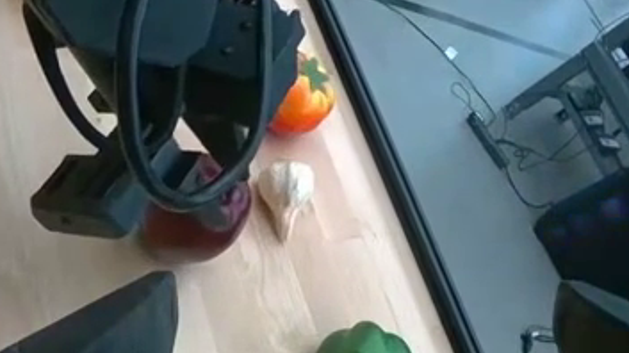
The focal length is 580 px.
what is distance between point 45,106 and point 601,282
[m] 2.4
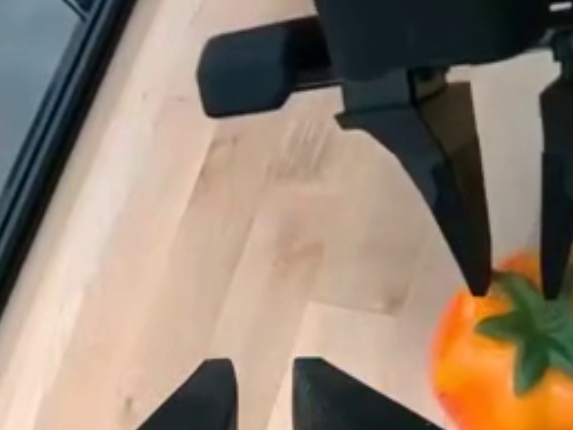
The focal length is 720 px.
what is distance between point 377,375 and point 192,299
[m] 0.1
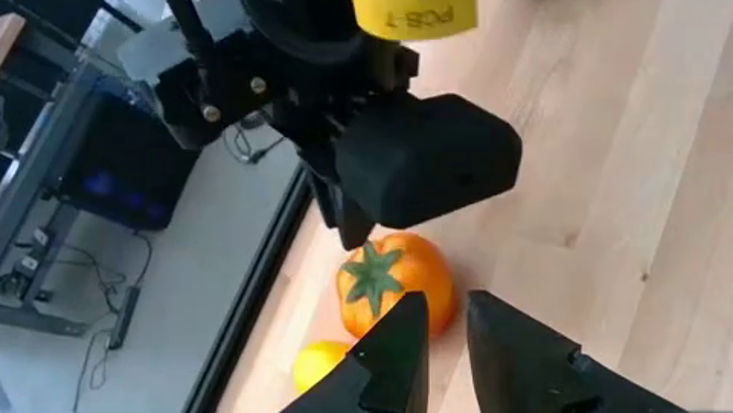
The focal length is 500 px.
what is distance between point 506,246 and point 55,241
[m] 2.7
